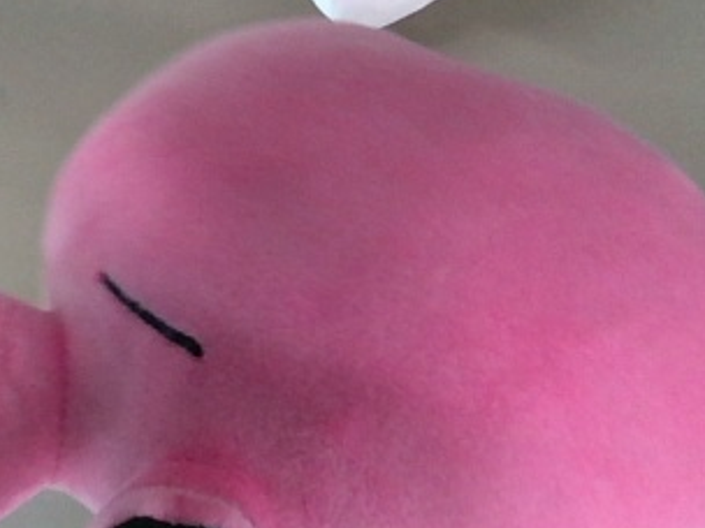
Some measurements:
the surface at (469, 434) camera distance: 15.9 centimeters.
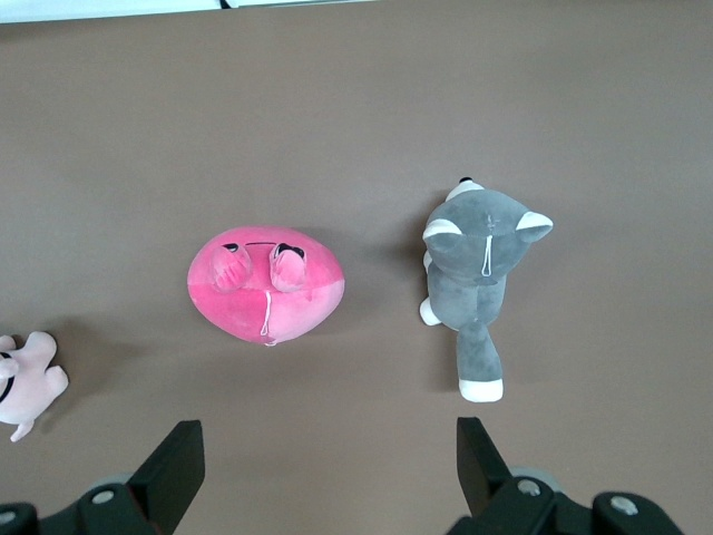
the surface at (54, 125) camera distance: 59.9 centimeters.
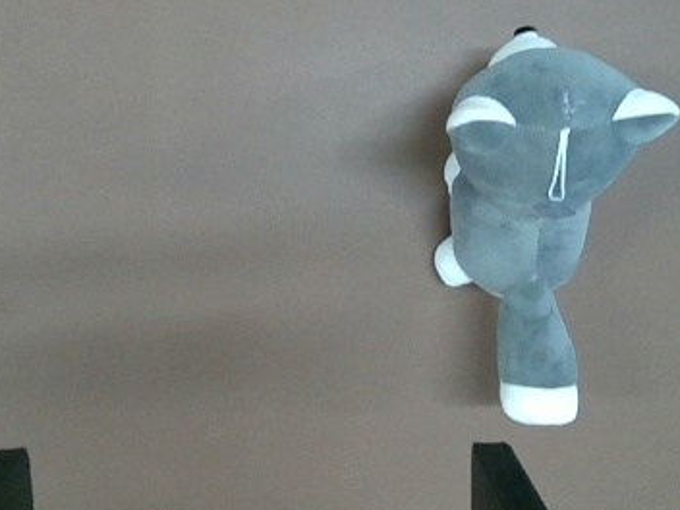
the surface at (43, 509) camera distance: 64.2 centimeters.
